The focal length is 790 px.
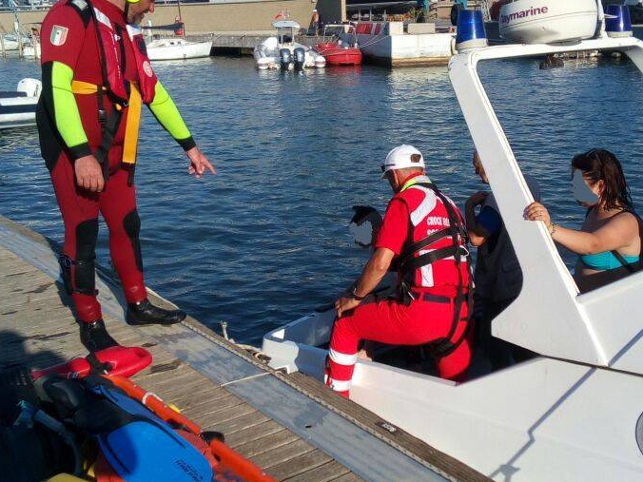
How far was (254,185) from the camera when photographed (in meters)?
16.7

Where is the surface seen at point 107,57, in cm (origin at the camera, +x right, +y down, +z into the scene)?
(-120, -103, 447)

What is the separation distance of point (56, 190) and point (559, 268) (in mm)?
2925

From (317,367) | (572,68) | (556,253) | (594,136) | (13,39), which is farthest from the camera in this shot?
(13,39)

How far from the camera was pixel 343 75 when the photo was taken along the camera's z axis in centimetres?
4087

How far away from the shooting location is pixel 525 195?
4045 millimetres

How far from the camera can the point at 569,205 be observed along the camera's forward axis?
41.4 ft

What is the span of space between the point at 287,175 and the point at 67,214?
1300cm

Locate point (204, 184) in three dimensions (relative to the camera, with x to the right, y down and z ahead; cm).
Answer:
(-248, -119, 1674)

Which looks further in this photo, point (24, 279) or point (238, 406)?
point (24, 279)

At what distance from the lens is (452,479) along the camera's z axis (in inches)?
138

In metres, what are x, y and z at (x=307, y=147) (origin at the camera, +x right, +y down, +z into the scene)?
(-0.37, -2.48, 21.15)

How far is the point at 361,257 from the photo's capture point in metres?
11.8

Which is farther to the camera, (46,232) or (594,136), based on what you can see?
(594,136)

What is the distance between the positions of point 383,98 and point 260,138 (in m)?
9.77

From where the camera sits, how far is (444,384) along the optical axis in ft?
14.6

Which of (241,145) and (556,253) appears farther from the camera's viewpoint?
(241,145)

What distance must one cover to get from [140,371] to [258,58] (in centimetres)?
4206

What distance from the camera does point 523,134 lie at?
1960cm

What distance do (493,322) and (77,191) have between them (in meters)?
2.52

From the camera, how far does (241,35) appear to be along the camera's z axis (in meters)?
56.2

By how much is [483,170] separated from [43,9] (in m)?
80.1

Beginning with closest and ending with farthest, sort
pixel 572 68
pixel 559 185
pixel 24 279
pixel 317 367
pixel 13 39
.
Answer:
pixel 317 367 → pixel 24 279 → pixel 559 185 → pixel 572 68 → pixel 13 39
